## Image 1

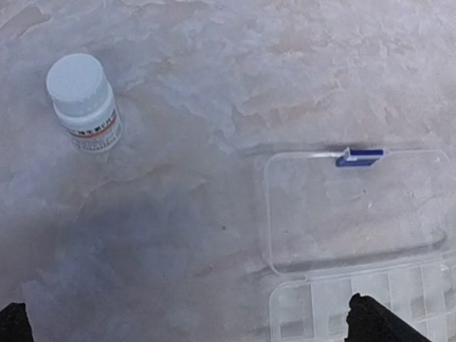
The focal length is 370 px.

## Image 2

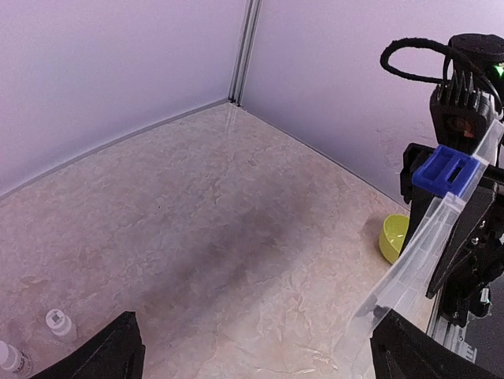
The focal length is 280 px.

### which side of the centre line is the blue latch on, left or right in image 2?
right

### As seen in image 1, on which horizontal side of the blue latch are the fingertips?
left

